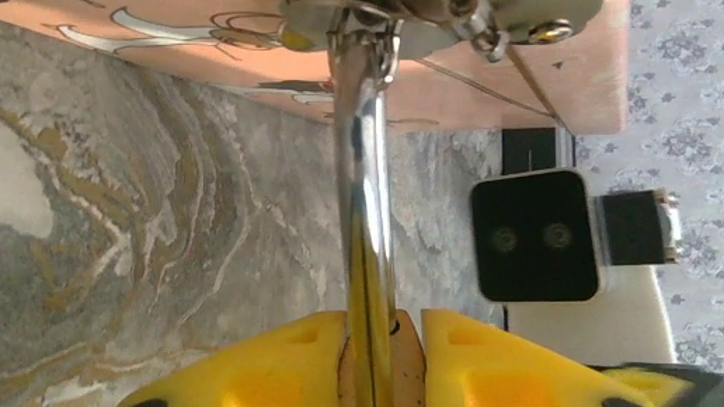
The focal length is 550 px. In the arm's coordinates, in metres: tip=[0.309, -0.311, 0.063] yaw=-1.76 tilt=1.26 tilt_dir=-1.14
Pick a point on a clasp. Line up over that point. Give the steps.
Clasp: pixel (338, 6)
Going straight down, the gripper lands at: (166, 321)
Offset right in the picture ≈ -0.034 m, after correcting for the viewing angle (in raw pixels, the point is right of the landing spot)
Offset up in the picture ≈ 0.045 m
Picture right, in the arm's axes = (cos(yaw), sin(yaw)) = (cos(-1.76), sin(-1.76)) = (-0.188, -0.982)
Picture up, in the arm's axes = (-sin(yaw), cos(yaw)) = (0.982, -0.188)
Move = offset right · picture right + offset up · picture up = -0.034 · (-0.188, -0.982) + 0.045 · (0.982, -0.188) = (0.051, 0.025) m
Goal = tip + move = (0.309, -0.311) + (0.051, 0.025) = (0.360, -0.286) m
Length of the move = √(0.051² + 0.025²) = 0.057 m
Lined up before moving (within 0.02 m)? 0.057 ≥ 0.02, so no
